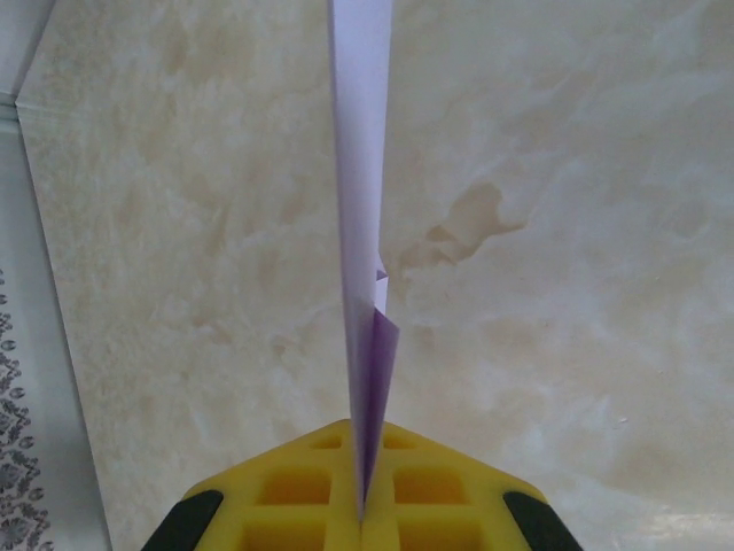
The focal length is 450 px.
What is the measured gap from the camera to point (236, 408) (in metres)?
0.321

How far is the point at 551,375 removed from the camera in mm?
182

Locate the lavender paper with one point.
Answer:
(360, 172)

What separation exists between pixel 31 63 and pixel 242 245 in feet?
1.530

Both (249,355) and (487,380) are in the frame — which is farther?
(249,355)

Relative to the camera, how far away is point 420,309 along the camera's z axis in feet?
0.719

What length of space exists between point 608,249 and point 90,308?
0.496 meters

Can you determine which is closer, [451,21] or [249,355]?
[451,21]

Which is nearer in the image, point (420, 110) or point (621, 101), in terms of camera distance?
point (621, 101)

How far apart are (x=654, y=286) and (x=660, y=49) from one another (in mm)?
81

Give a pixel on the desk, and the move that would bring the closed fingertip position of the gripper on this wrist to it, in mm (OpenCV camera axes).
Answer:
(574,230), offset (82, -53, 79)

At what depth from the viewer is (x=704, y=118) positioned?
0.145 metres

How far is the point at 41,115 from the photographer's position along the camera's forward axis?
532mm

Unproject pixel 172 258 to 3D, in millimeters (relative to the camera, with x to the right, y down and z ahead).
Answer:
(-151, -17, 363)

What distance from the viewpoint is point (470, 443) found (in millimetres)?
207

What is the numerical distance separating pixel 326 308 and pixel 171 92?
8.78 inches

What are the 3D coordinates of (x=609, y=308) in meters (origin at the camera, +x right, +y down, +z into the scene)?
(0.093, 0.011, 0.167)

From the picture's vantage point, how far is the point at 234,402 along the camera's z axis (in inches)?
12.69

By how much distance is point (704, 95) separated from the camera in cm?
14.5
